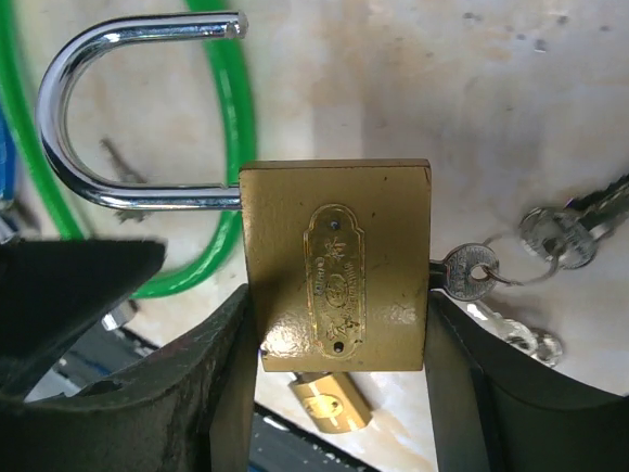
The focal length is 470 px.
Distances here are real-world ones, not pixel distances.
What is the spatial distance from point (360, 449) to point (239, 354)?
0.598 feet

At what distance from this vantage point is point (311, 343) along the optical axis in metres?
0.136

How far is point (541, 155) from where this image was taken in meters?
0.128

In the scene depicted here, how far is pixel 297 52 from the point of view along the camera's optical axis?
164mm

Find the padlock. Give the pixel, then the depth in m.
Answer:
(335, 240), 0.125 m

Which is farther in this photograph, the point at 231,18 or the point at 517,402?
the point at 231,18

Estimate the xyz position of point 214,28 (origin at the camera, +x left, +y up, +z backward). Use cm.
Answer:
(3.0, 6.2, -14.4)

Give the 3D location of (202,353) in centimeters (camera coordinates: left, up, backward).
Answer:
(2.1, -2.3, -9.3)

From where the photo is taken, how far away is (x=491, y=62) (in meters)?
0.126

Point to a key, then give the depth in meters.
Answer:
(467, 270), 0.132 meters

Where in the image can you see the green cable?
(235, 100)

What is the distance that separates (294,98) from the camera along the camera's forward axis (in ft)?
0.571

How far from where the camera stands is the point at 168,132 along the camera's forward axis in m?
0.229

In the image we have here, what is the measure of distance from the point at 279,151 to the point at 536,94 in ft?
0.331

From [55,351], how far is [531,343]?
0.566ft

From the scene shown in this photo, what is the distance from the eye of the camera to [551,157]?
12.7 centimetres

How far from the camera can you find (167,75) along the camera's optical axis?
21.2 centimetres

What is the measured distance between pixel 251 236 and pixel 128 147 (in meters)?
0.157

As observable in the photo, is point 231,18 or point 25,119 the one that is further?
point 25,119

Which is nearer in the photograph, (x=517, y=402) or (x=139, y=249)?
(x=517, y=402)
